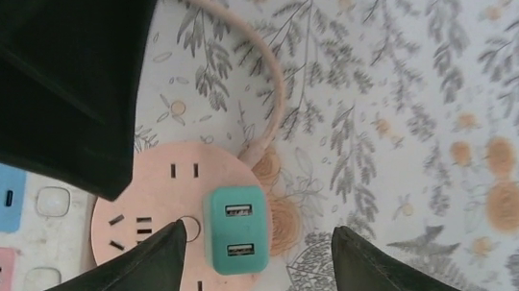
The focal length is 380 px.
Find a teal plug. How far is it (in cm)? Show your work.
Location: (236, 230)
Opposite edges: (234, 187), (238, 274)
Apparent size = √((238 − 234)² + (274 − 187)²) = 87 px
Actual size ≈ 4.0 cm
Distance from the camera = focal length × actual size ÷ apparent size = 380 × 4.0 ÷ 87 = 17.5 cm
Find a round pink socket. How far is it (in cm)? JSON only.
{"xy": [146, 206], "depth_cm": 20.8}
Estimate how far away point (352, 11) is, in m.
0.283
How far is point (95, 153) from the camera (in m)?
0.126
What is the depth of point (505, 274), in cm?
29.5
